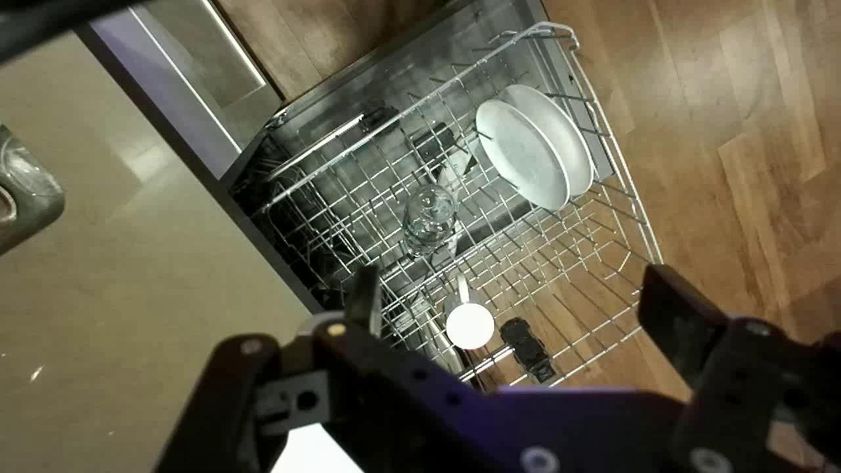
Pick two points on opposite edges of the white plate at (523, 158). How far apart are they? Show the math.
Actual span ≈ 19.6 cm
Opposite edges: (477, 110), (567, 199)
Span in pixels = √((567 - 477)² + (199 - 110)²) = 127 px
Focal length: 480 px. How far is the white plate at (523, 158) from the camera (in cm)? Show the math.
Depth = focal length × actual span / span in pixels = 480 × 19.6 / 127 = 74.1 cm
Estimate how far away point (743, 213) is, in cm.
172.1
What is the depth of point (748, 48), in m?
1.494
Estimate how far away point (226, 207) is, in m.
0.452
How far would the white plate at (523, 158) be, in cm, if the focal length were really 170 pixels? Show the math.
Depth = focal length × actual span / span in pixels = 170 × 19.6 / 127 = 26.2 cm
